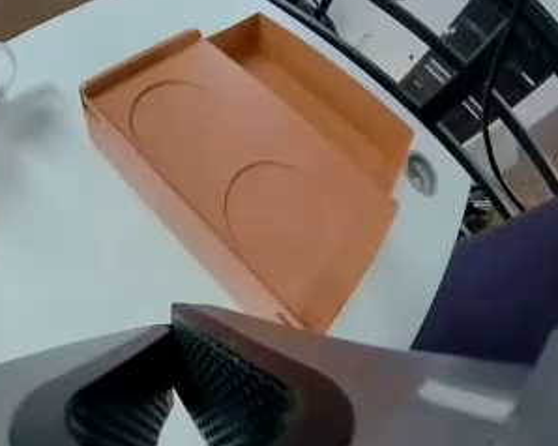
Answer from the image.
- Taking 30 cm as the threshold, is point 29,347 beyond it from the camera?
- No
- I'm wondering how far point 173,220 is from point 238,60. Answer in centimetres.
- Roughly 22.8 cm.
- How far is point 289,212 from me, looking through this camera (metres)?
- Looks like 0.206 m.
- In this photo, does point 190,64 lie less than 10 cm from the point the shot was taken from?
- No
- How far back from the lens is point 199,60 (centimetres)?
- Its depth is about 21.8 cm.
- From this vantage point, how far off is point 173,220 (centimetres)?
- Approximately 20.4 cm.
